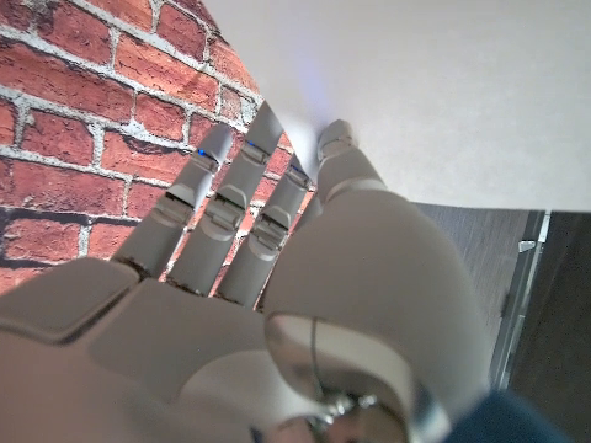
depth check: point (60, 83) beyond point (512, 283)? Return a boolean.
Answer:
False
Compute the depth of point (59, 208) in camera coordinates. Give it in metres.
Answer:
0.368 m.
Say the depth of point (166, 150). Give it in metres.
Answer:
0.472 m.
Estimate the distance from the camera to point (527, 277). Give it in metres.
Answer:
1.589 m.
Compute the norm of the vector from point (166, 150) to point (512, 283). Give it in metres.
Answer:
1.843 m.
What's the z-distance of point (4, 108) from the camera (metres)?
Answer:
0.317 m.
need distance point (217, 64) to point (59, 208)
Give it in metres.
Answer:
0.357 m.
